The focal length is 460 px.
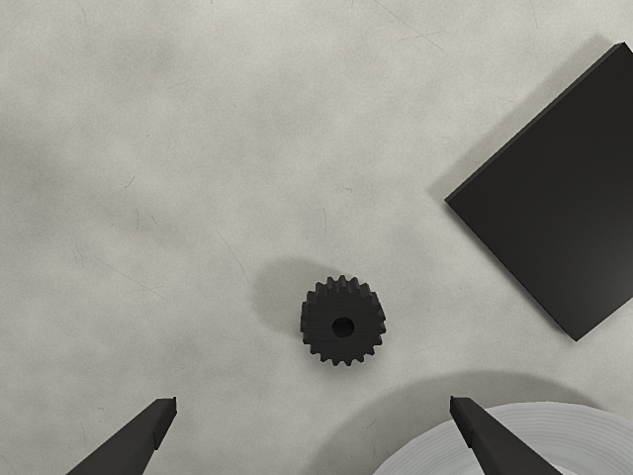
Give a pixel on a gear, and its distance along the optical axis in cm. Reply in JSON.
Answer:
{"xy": [347, 332], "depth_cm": 21.7}

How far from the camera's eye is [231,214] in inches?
8.50

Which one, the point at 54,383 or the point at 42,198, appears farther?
the point at 54,383

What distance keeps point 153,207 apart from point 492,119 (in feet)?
0.527

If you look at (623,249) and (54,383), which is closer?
(623,249)

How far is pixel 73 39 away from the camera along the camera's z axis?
0.197 meters

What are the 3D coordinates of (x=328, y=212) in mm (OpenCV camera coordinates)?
(6, -12, 216)

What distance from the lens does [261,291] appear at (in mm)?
225

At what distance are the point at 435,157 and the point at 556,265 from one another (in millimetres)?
77

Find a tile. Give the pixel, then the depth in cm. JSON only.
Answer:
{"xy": [565, 198], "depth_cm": 20.8}

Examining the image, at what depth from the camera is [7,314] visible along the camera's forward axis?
0.747 ft

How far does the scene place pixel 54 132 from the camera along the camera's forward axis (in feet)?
0.678

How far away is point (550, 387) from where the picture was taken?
238 mm

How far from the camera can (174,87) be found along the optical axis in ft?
0.663

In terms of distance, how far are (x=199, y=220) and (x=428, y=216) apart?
0.109m

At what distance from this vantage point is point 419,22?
0.196 metres

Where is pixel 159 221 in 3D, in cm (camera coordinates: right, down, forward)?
(-7.4, -0.8, 21.7)

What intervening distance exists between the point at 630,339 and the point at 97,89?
284mm
